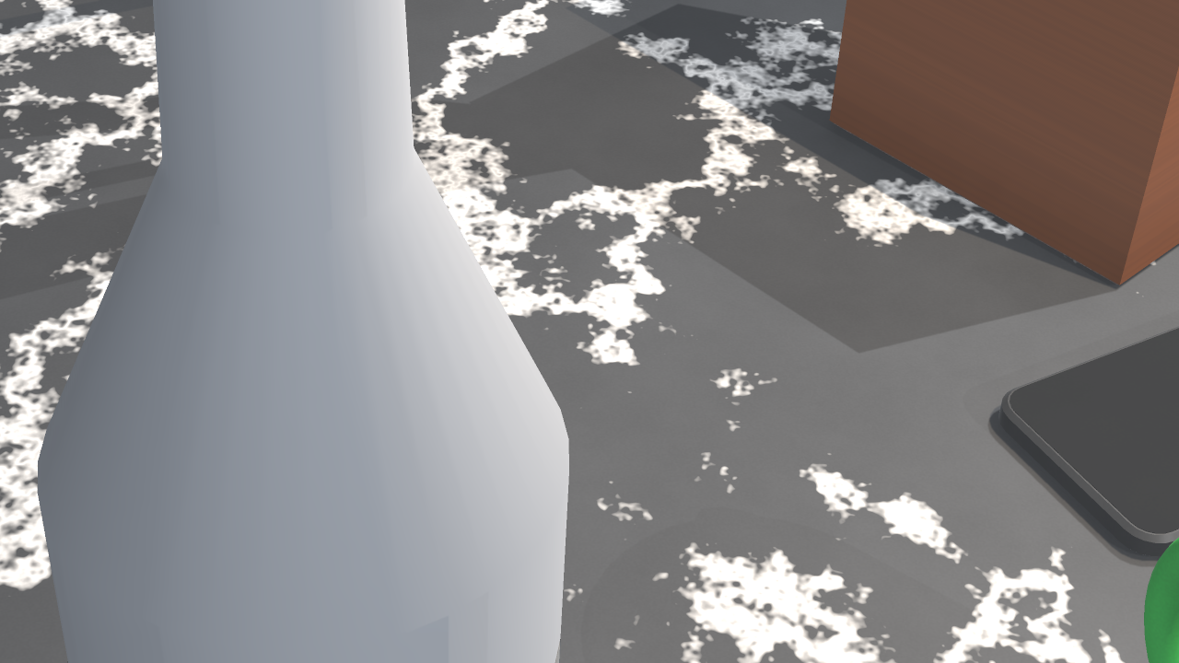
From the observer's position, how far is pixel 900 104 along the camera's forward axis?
66.9cm

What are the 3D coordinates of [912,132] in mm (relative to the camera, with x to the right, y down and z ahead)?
(107, -66, 670)

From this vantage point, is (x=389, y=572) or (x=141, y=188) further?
(x=141, y=188)

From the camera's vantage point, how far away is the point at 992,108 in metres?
0.640

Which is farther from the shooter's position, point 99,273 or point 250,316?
point 99,273

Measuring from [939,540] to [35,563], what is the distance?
23.9 cm

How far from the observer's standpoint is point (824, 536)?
1.787 feet

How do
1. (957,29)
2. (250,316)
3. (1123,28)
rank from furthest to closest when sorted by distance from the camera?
1. (957,29)
2. (1123,28)
3. (250,316)

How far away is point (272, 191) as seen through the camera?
9.58 inches

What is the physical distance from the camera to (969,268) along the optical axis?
2.097 feet

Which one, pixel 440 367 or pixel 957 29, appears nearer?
pixel 440 367

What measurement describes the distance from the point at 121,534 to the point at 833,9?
1.762ft

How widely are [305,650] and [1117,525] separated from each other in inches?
13.15

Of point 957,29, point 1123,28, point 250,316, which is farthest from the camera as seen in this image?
point 957,29

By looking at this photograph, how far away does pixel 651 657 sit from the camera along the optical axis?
0.509 m

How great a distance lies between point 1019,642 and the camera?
51.8cm

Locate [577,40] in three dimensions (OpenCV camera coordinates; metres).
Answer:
(-0.005, -0.105, 0.733)

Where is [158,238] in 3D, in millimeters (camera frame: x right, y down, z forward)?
(-54, -12, 255)

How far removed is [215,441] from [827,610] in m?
0.295

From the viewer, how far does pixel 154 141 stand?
0.673 m

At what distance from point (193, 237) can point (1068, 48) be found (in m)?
0.413

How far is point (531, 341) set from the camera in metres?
0.602

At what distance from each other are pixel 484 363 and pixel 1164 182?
0.399 m
